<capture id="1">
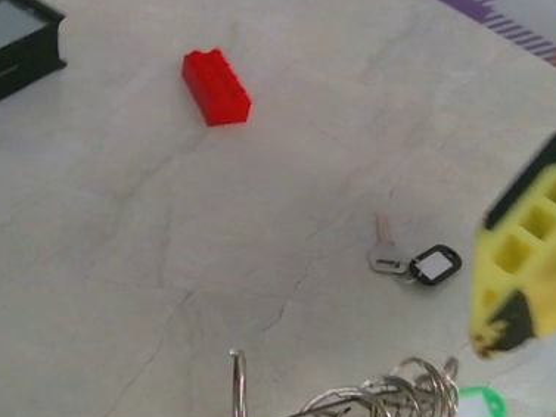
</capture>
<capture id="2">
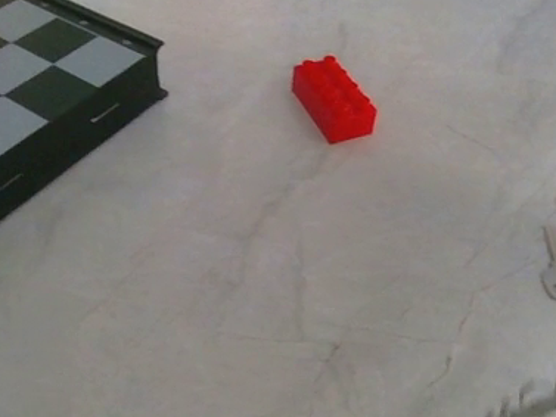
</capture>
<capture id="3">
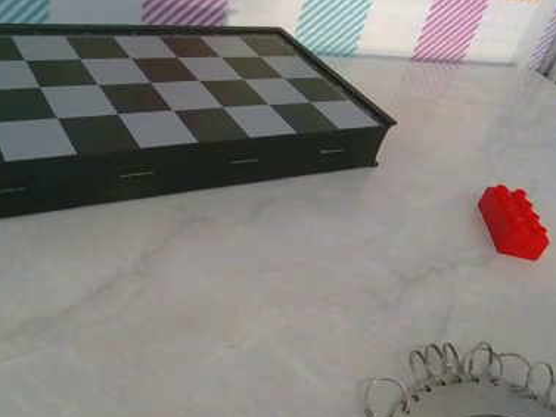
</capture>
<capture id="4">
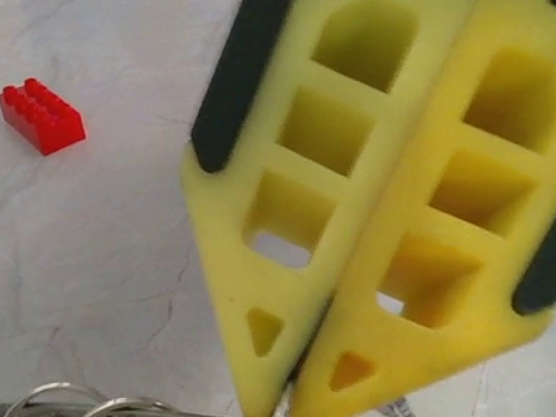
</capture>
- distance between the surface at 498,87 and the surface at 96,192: 30.2 cm
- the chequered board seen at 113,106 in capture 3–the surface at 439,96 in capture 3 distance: 40.2 cm
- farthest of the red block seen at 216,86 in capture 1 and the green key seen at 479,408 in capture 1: The red block
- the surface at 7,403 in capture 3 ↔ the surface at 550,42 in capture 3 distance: 85.2 cm
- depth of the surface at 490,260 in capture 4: 7.1 cm
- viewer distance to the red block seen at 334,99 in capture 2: 38.1 cm
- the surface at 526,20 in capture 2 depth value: 50.1 cm
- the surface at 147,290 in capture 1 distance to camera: 32.1 cm
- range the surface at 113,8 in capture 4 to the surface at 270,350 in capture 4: 55.1 cm
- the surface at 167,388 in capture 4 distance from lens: 24.2 cm
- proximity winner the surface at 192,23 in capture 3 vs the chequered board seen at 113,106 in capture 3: The chequered board seen at 113,106 in capture 3
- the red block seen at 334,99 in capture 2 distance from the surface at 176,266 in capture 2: 15.3 cm
